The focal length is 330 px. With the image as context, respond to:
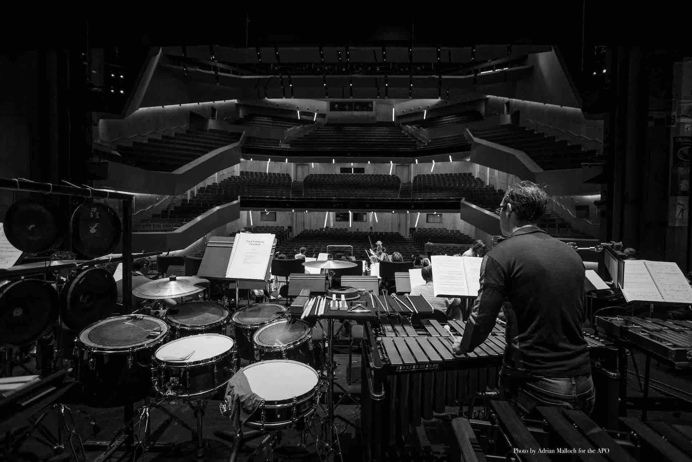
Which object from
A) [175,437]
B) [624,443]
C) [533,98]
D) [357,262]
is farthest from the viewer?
[533,98]

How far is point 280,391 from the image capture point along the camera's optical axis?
203 centimetres

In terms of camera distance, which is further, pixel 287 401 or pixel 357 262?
pixel 357 262

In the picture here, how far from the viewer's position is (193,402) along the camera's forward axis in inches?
124

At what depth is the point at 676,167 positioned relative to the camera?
4.74 metres

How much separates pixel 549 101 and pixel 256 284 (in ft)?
44.4

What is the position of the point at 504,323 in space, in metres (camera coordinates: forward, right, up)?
(2.82, 1.34, -0.78)

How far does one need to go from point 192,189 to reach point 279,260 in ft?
41.1

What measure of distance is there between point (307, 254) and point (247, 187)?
6077mm

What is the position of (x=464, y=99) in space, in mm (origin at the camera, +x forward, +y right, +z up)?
(18984, 6772, 7456)

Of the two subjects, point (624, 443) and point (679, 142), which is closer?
point (624, 443)

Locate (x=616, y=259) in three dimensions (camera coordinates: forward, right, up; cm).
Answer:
(278, 226, -23)

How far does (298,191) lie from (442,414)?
17.3 m

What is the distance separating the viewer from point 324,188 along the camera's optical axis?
20047 millimetres

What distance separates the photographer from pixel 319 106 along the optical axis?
22.7 m

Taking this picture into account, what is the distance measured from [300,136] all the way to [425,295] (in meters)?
19.0

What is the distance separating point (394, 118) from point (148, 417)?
23.3 meters

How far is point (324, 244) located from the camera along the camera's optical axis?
16.4 metres

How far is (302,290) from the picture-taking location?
286cm

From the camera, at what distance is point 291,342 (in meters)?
2.64

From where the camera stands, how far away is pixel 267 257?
3287 millimetres

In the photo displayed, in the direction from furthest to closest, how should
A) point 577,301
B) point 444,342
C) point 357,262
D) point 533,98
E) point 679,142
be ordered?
point 533,98
point 357,262
point 679,142
point 444,342
point 577,301

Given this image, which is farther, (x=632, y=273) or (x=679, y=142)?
(x=679, y=142)
